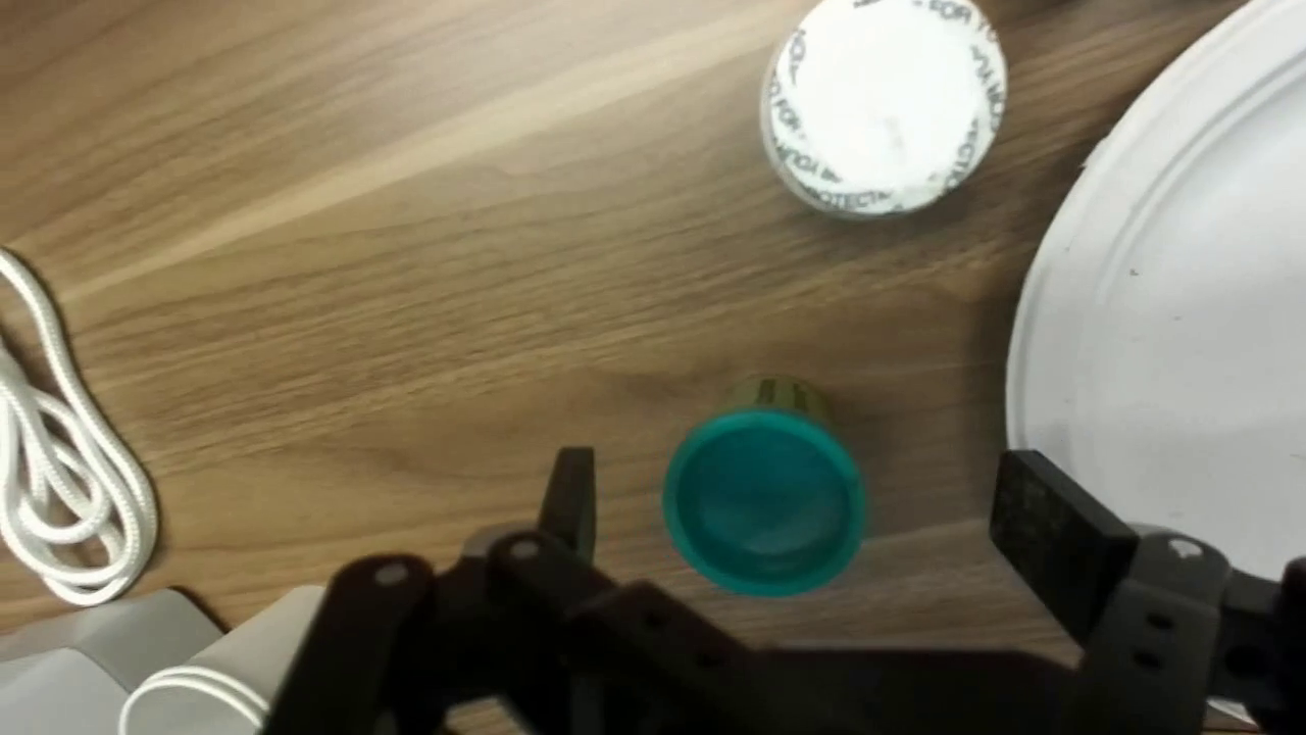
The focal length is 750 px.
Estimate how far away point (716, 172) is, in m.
0.219
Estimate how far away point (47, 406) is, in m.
0.288
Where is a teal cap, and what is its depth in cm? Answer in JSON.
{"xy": [763, 493], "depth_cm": 19.8}
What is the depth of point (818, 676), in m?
0.089
